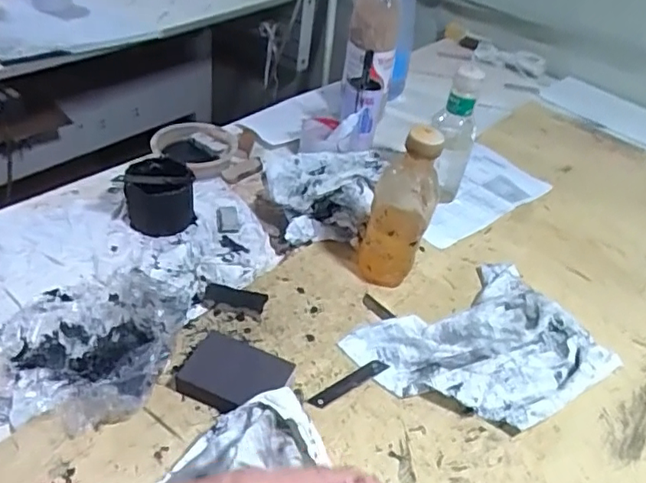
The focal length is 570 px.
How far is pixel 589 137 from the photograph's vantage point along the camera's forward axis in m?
1.121

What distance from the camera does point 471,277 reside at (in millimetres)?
751

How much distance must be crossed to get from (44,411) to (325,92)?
0.835 metres

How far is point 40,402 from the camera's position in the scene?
0.537 m

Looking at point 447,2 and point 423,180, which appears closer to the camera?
point 423,180

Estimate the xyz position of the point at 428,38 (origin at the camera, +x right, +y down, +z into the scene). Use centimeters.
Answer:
(26.8, -51.8, 145.1)

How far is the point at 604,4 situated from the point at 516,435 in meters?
1.266

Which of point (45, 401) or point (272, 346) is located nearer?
point (45, 401)

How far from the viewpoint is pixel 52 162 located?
5.858 ft

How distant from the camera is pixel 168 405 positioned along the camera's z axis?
55.5 cm

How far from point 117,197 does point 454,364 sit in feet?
1.678

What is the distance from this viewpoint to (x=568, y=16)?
4.820 feet

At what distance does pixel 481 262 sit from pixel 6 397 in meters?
0.583

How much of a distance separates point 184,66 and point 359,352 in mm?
1583

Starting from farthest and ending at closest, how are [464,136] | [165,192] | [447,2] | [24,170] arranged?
[24,170] → [447,2] → [464,136] → [165,192]

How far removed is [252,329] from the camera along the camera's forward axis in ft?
2.100

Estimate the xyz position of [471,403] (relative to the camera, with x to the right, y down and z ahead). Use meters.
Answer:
(0.151, 0.165, 0.578)

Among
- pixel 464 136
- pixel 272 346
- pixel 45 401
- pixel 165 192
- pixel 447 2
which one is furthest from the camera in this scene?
pixel 447 2

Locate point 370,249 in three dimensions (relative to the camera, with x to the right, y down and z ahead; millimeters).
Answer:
(58, 10, 695)

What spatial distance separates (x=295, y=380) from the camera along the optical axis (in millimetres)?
587

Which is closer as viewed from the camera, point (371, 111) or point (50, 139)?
point (371, 111)

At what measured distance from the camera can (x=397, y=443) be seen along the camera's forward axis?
0.553 m

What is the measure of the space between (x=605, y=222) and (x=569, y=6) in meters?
0.824
